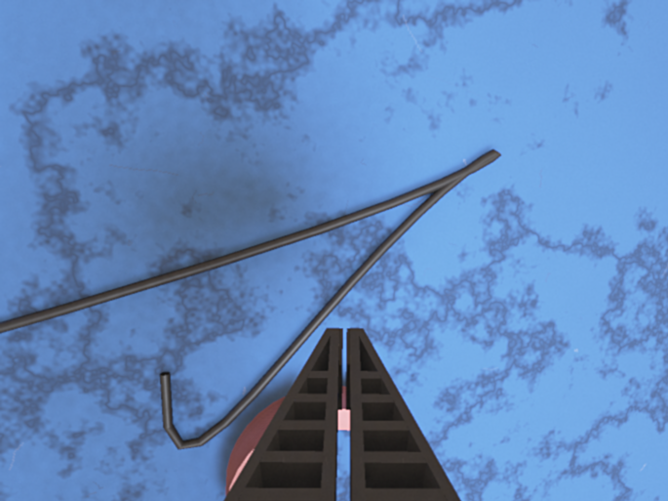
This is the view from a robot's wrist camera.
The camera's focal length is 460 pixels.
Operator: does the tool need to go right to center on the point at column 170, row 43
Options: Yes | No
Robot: No
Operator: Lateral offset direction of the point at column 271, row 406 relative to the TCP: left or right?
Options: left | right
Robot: left
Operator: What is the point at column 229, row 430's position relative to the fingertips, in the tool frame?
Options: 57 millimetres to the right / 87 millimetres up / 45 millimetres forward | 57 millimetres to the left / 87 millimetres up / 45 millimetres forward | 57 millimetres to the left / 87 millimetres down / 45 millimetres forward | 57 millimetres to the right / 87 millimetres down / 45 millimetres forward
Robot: 57 millimetres to the left / 87 millimetres down / 45 millimetres forward
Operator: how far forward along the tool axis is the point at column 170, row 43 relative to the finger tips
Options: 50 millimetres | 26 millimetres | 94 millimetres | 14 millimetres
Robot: 94 millimetres
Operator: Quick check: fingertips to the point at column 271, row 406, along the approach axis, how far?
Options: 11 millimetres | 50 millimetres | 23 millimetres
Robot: 50 millimetres
